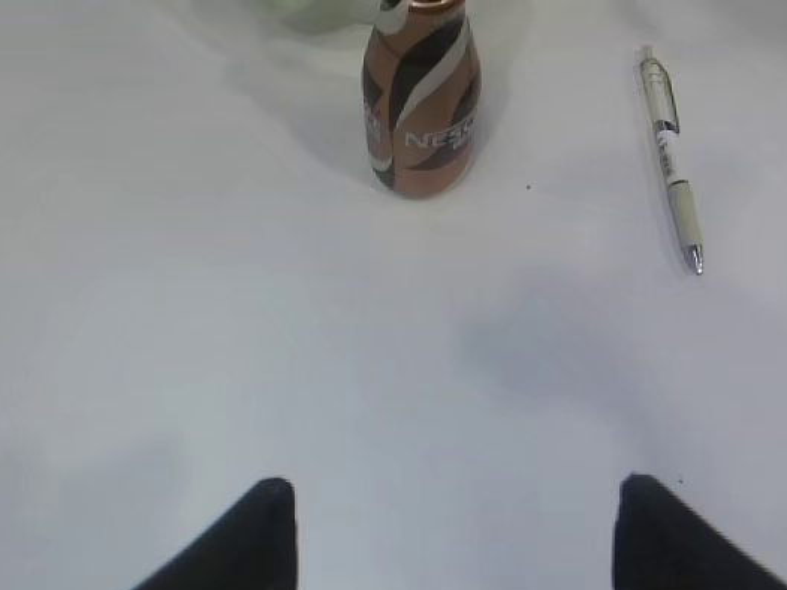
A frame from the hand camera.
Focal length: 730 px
Q1. Horizontally in the photo, is the path from the white pen at 669,156 to the coffee bottle at 421,99 to the right or to the left?
A1. Left.

Q2. To move away from the white pen at 669,156, should the gripper go up or down in the image?
A2. Down.

Q3. In the camera frame, which vertical direction should the end effector take to move toward the coffee bottle at 421,99: up or down?
A3. Up.

